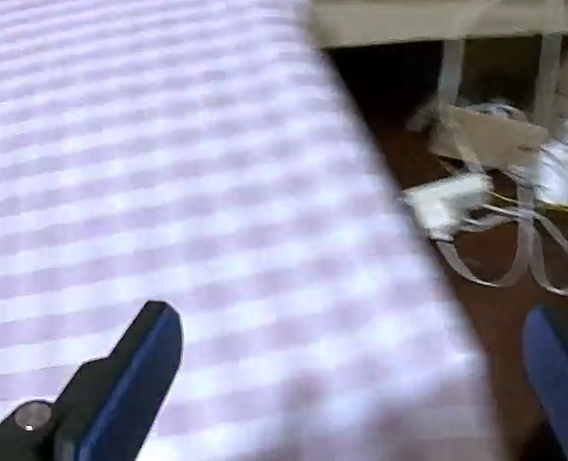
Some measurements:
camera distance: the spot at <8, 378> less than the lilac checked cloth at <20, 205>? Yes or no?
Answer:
Yes
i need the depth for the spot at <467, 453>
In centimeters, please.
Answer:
19.5 centimeters
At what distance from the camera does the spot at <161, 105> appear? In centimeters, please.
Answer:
34.0 centimeters
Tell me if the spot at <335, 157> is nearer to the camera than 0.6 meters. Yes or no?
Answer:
Yes
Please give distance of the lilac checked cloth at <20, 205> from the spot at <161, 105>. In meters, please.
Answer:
0.116 meters
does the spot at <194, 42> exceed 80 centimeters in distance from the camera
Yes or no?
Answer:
No
